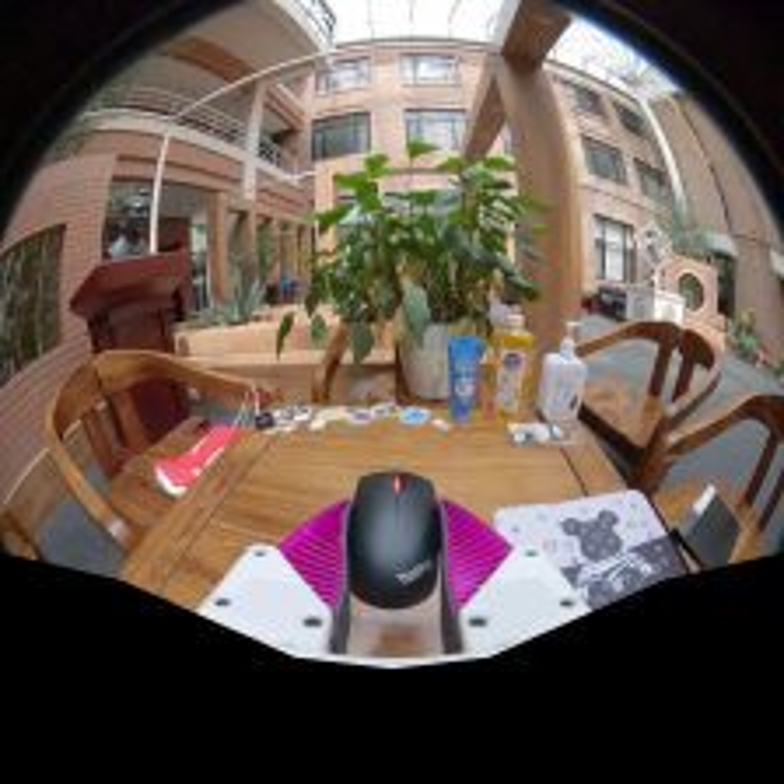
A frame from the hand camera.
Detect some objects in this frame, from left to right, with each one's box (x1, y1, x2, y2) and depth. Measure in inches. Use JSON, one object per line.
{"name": "red and white bag", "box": [154, 388, 259, 497], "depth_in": 22.5}
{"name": "small colourful sticker", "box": [399, 406, 430, 424], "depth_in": 24.5}
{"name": "blue tube", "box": [448, 336, 483, 420], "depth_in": 21.6}
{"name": "yellow liquid bottle", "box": [486, 304, 536, 424], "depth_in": 20.4}
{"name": "bear print mouse pad", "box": [494, 490, 690, 609], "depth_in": 10.2}
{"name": "white pump bottle", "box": [539, 322, 588, 424], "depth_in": 20.6}

